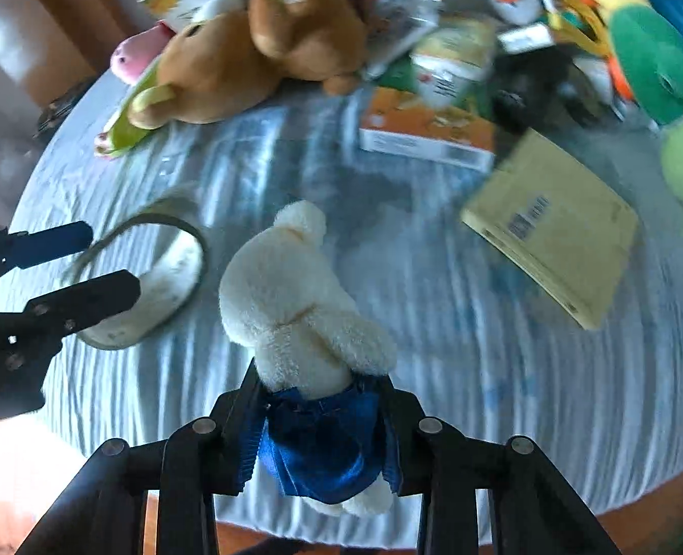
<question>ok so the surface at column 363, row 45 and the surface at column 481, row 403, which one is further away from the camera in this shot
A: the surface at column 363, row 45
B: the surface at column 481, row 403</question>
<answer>A</answer>
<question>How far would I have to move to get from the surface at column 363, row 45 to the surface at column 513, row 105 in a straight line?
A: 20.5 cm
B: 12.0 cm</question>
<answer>B</answer>
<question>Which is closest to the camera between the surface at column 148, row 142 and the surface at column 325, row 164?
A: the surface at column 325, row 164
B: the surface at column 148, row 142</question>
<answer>A</answer>
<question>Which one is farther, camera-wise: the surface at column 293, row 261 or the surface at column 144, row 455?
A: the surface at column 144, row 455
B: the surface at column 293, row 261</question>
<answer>B</answer>
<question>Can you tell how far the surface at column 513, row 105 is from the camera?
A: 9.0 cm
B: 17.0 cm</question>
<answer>B</answer>
